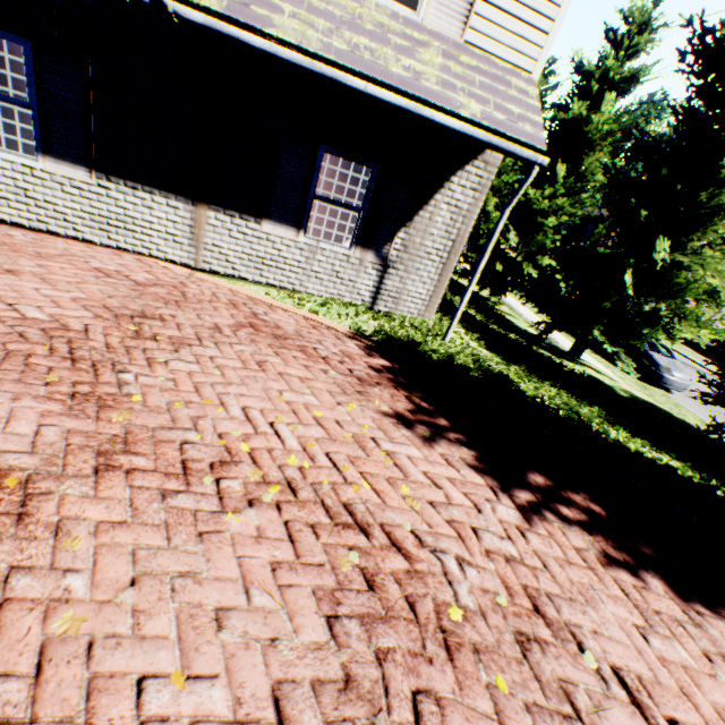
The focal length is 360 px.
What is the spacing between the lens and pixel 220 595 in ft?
6.98

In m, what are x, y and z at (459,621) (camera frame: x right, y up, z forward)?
(0.64, -1.70, 2.38)

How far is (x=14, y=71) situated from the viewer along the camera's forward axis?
25.8 feet

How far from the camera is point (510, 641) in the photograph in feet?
7.78

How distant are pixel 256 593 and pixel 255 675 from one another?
1.34 ft

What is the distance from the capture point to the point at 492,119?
5113 millimetres

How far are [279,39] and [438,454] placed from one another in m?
5.13

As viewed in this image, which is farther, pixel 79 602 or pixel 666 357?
pixel 666 357

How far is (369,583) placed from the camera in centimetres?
242

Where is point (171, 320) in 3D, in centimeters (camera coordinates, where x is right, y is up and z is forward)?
(-255, 57, 484)

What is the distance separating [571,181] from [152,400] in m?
15.4

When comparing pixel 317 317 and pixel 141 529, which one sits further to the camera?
pixel 317 317

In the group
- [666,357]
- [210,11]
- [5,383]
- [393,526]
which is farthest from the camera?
[666,357]

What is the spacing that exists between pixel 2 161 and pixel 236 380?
212 inches

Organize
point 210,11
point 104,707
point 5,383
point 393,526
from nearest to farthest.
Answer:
point 104,707, point 393,526, point 5,383, point 210,11

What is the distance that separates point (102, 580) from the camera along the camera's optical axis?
6.69 feet

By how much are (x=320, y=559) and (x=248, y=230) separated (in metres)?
5.71

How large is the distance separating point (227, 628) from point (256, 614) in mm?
165

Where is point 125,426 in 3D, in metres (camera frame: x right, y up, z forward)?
(-2.00, -0.54, 3.06)

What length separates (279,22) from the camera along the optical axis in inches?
171

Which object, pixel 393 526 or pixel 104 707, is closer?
pixel 104 707

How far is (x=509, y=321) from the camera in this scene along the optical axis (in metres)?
14.5

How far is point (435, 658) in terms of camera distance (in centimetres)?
215
